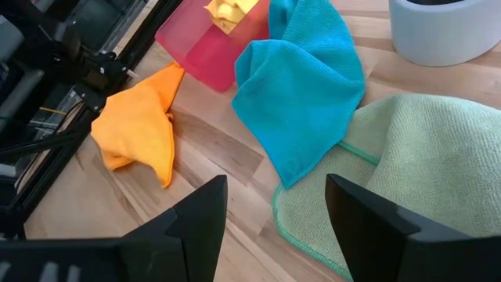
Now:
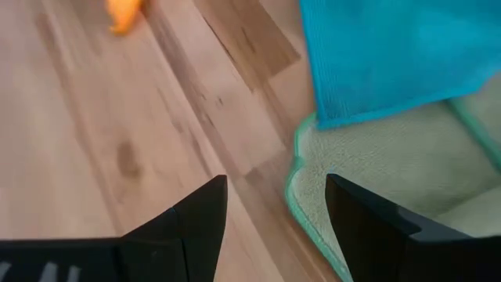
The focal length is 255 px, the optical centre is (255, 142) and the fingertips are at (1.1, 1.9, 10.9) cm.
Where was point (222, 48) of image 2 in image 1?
[224, 171]
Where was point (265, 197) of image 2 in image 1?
[274, 241]
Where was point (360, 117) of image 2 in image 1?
[303, 173]
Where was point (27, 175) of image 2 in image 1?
out of view
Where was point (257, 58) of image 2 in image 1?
[243, 167]
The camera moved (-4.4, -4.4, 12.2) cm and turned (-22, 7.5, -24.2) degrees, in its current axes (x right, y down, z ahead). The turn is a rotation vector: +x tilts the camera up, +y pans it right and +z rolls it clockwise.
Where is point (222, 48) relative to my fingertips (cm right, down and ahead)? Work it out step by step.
Match in image 1: (224, 171)
Lens distortion: small
Corrected for the turn = (224, 171) rotated by (22, -7.5, 24.2) degrees = (200, 49)
Shift in x = 200 - 222 = -22 px
Pixels from centre = 200 - 255 = -55 px
Depth = (focal length * move right - pixels from centre * move ahead) / shift = (255 * (-4.4) - (-55) * 12.2) / (-22) = (-1122 - (-671)) / (-22) = -451 / (-22) = 20.5 cm
Right of the camera = (x - centre x) * depth / focal length = (222 - 255) * 20.5 / 255 = -2.7 cm
Down from the camera = (y - centre y) * depth / focal length = (48 - 142) * 20.5 / 255 = -7.6 cm
From the fingertips = (right, down, depth) - fingertips = (-2.7, -7.6, 20.5) - (1.1, 1.9, 10.9) = (-3.8, -9.5, 9.6) cm
Is that point where the fingertips would close? no
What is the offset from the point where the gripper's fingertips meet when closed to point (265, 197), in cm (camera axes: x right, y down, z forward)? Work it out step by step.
Match in image 1: (274, 241)
Lens distortion: small
Corrected for the turn = (274, 241) rotated by (22, -7.5, 24.2) degrees = (221, 134)
Shift in y = 134 - 197 = -63 px
Pixels from centre = 134 - 142 = -8 px
Depth = (focal length * move down - pixels from centre * move ahead) / shift = (255 * (-4.4) - (-8) * 12.2) / (-63) = (-1122 - (-97.6)) / (-63) = -1024.4 / (-63) = 16.3 cm
Right of the camera = (x - centre x) * depth / focal length = (265 - 255) * 16.3 / 255 = 0.6 cm
Down from the camera = (y - centre y) * depth / focal length = (197 - 142) * 16.3 / 255 = 3.5 cm
From the fingertips = (right, down, depth) - fingertips = (0.6, 3.5, 16.3) - (1.1, 1.9, 10.9) = (-0.5, 1.6, 5.4) cm
Is that point where the fingertips would close? no
